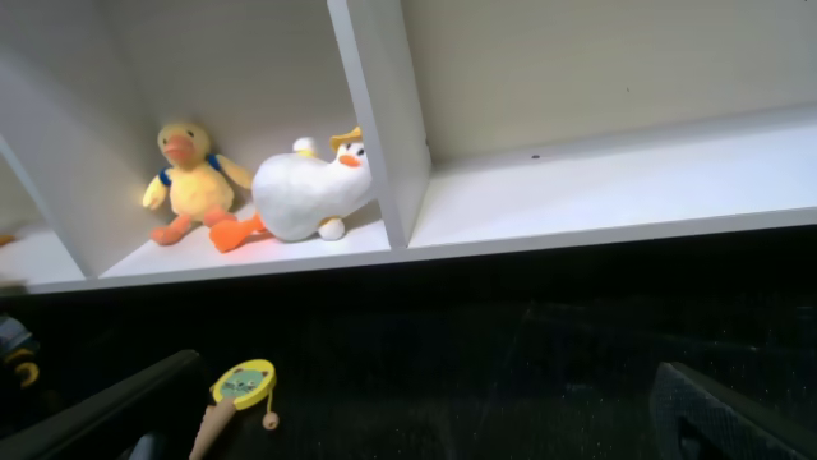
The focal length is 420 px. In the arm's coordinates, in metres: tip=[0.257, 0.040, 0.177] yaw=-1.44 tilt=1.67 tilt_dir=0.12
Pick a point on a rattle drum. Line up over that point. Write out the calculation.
Rattle drum: pixel (239, 392)
Where the gripper would land: below the image
Offset right in the image: about -0.181 m
Offset up in the image: about 0.140 m
Image right, in the arm's axes = (cos(yaw), sin(yaw)) = (cos(-1.44), sin(-1.44)) = (0.130, -0.991)
Image up, in the arm's axes = (-sin(yaw), cos(yaw)) = (0.991, 0.130)
Move = offset right * image right + offset up * image up = -0.181 * (0.130, -0.991) + 0.140 * (0.991, 0.130) = (0.115, 0.198) m
Target = tip + move = (0.257, 0.040) + (0.115, 0.198) = (0.372, 0.238) m
Distance to move = sqrt(0.115^2 + 0.198^2) = 0.229 m
Already lined up (within 0.02 m)? 0.229 >= 0.02, so no
